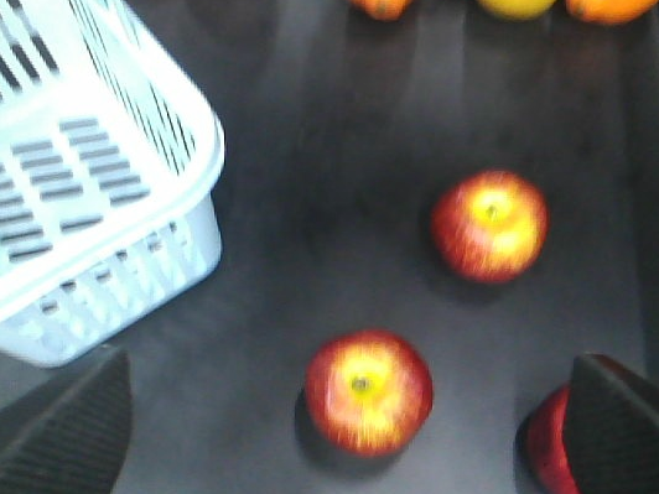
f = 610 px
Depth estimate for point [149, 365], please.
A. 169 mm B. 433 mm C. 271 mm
B
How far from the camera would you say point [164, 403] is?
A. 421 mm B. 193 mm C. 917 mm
A
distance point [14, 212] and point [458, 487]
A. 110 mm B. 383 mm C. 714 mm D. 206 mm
B
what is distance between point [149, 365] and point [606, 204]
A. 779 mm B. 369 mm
B
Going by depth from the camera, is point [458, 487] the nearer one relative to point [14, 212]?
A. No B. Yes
B
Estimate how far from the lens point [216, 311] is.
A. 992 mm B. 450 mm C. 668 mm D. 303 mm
B
